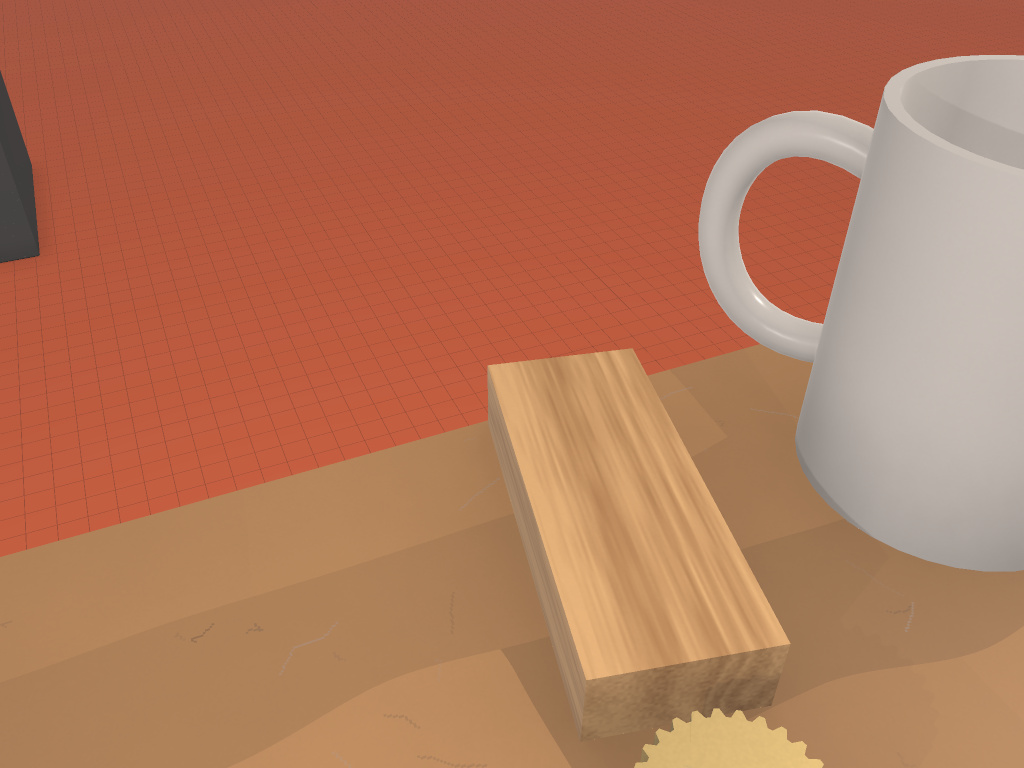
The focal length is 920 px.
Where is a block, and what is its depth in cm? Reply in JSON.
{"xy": [628, 549], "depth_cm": 17.9}
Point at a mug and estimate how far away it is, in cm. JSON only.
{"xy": [906, 309], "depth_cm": 17.9}
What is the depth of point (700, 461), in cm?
22.7
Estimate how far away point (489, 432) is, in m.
0.235
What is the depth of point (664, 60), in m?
3.185
